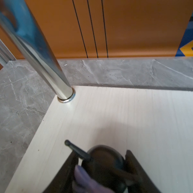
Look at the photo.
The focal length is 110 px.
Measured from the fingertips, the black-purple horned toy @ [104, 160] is 0.9 in away.
